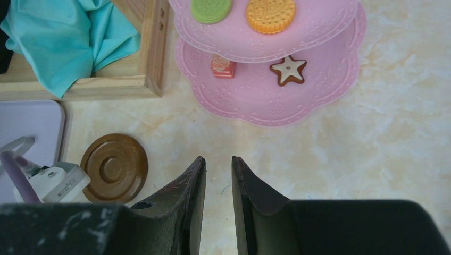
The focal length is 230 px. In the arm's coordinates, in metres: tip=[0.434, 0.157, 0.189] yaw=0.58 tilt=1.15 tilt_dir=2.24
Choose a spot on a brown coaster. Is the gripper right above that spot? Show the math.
Brown coaster: pixel (115, 167)
Going straight down, the gripper lands at: (248, 177)
Gap right in the picture ~ -0.198 m
Gap up in the picture ~ 0.017 m
Picture right, in the arm's axes = (cos(yaw), sin(yaw)) = (cos(0.58), sin(0.58)) = (0.836, 0.548)
Picture up, in the arm's axes = (-sin(yaw), cos(yaw)) = (-0.548, 0.836)
Move = gap right * picture right + gap up * picture up = -0.198 * (0.836, 0.548) + 0.017 * (-0.548, 0.836) = (-0.175, -0.094) m
Goal = tip + move = (0.434, 0.157) + (-0.175, -0.094) = (0.259, 0.063) m
Distance to move = sqrt((-0.175)**2 + (-0.094)**2) = 0.199 m
Lined up (within 0.02 m)? 0.199 >= 0.02, so no
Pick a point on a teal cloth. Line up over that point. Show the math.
Teal cloth: pixel (71, 34)
Going straight down, the gripper lands at: (248, 177)
Gap right in the picture ~ -0.251 m
Gap up in the picture ~ 0.208 m
Picture right, in the arm's axes = (cos(yaw), sin(yaw)) = (cos(0.58), sin(0.58)) = (0.836, 0.548)
Picture up, in the arm's axes = (-sin(yaw), cos(yaw)) = (-0.548, 0.836)
Move = gap right * picture right + gap up * picture up = -0.251 * (0.836, 0.548) + 0.208 * (-0.548, 0.836) = (-0.324, 0.036) m
Goal = tip + move = (0.434, 0.157) + (-0.324, 0.036) = (0.110, 0.193) m
Distance to move = sqrt((-0.324)**2 + 0.036**2) = 0.326 m
Lined up to begin with (within 0.02 m)? 0.326 >= 0.02, so no
